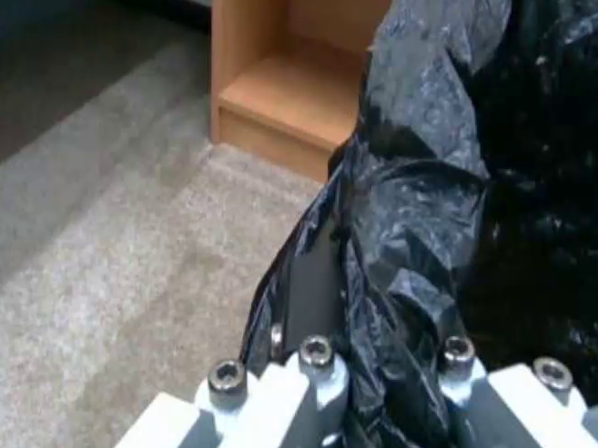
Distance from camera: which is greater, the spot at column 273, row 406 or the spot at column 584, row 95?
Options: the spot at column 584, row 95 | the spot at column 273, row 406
the spot at column 584, row 95
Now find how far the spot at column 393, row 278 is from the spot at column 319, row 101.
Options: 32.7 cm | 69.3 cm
69.3 cm
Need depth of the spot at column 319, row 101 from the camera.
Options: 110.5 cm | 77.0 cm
77.0 cm
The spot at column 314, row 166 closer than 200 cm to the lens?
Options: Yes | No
Yes
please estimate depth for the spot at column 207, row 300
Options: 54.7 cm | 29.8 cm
54.7 cm
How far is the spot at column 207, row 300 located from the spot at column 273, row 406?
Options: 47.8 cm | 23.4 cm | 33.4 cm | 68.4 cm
47.8 cm
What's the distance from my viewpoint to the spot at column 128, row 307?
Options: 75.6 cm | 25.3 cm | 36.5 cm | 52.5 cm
52.5 cm
